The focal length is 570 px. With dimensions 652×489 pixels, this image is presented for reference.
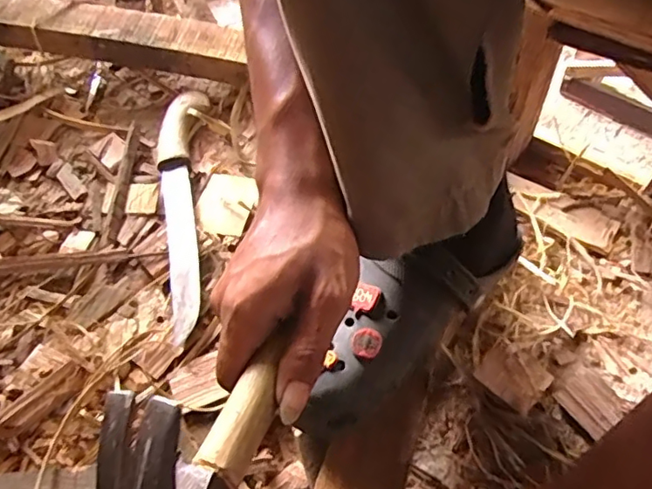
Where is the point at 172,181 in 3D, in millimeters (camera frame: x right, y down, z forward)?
(-180, -73, 655)

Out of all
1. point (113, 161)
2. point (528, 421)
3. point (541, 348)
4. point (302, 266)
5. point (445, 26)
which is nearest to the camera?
point (445, 26)

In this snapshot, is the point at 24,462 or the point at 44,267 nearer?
the point at 24,462

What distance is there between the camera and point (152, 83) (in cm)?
79.7

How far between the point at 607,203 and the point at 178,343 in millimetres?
465

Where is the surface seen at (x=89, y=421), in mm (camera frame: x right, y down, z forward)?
(-212, 158, 498)

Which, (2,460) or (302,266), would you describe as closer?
(302,266)

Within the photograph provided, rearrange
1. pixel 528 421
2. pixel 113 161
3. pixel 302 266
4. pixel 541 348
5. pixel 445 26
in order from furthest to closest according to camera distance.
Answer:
pixel 113 161
pixel 541 348
pixel 528 421
pixel 302 266
pixel 445 26

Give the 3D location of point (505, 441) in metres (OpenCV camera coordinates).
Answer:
(0.145, 0.160, 0.468)

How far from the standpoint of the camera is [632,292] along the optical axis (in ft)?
1.860

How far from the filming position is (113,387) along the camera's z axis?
521 mm

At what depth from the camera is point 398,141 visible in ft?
0.918

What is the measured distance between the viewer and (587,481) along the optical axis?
0.952 ft

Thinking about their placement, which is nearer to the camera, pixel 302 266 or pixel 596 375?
pixel 302 266

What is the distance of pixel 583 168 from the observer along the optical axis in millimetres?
644

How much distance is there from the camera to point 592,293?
566mm

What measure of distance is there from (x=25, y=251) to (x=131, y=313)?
155 mm

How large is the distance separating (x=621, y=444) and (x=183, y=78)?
70.0cm

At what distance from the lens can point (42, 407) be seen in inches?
19.42

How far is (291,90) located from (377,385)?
0.199 m

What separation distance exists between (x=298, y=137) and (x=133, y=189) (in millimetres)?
391

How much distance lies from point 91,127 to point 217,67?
0.181 meters

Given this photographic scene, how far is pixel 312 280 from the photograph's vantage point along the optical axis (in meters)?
0.295
